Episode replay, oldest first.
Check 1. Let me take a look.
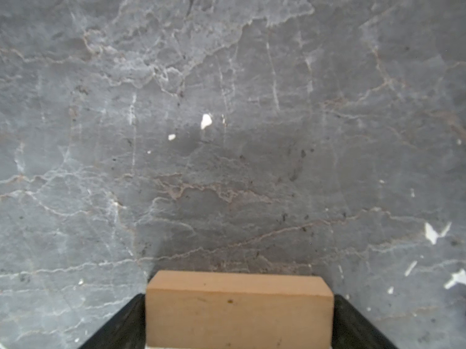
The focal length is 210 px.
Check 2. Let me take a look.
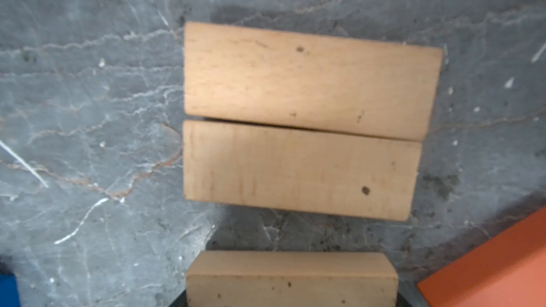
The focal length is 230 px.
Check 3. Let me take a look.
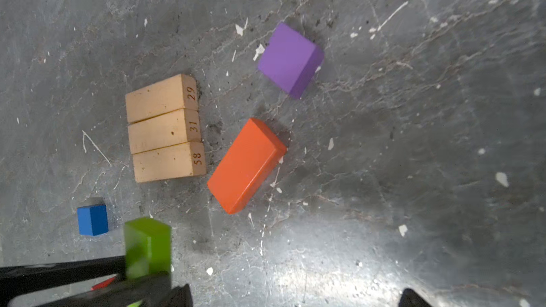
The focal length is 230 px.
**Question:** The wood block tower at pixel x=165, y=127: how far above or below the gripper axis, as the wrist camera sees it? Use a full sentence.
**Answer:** In the wrist view, the vertical jog that puts the tool tip in line with the wood block tower at pixel x=165, y=127 is 3.3 cm up.

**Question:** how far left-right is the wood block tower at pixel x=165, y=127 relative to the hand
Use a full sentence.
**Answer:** Relative to the jaws, the side-to-side position of the wood block tower at pixel x=165, y=127 is 10.2 cm left.

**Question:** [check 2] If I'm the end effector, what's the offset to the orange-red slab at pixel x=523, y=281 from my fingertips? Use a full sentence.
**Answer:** The end effector reaches the orange-red slab at pixel x=523, y=281 with its fingertips after moving 7.9 cm right, 2.1 cm up and 1.0 cm back.

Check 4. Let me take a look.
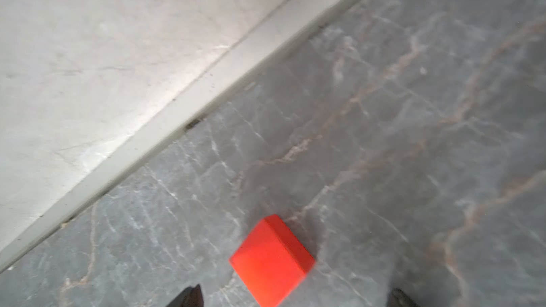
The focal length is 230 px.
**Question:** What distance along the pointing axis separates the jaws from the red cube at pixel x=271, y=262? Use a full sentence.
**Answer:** The gripper's remaining advance to be level with the red cube at pixel x=271, y=262 is 1.2 cm.

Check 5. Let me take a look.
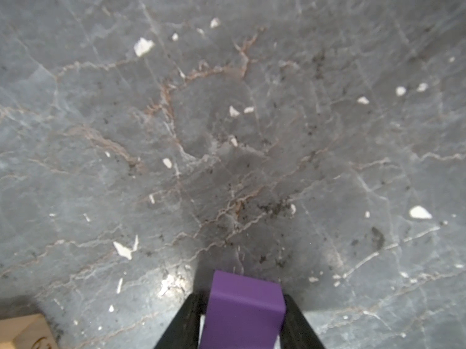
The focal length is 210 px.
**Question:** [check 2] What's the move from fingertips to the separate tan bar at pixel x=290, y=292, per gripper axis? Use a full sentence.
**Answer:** Relative to the jaws and in their own frame, the separate tan bar at pixel x=290, y=292 is 0.0 cm left, 1.6 cm up and 0.9 cm back.

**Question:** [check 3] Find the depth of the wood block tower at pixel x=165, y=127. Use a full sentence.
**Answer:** The distance from the camera to the wood block tower at pixel x=165, y=127 is 18.4 cm.

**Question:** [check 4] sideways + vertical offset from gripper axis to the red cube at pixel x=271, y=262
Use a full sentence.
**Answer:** To face the red cube at pixel x=271, y=262 head-on, the hand should translate 0.9 cm left and 0.6 cm up.

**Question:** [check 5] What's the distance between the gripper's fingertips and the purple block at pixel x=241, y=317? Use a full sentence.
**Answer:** The Euclidean distance from the gripper fingertips to the purple block at pixel x=241, y=317 is 1.5 cm.

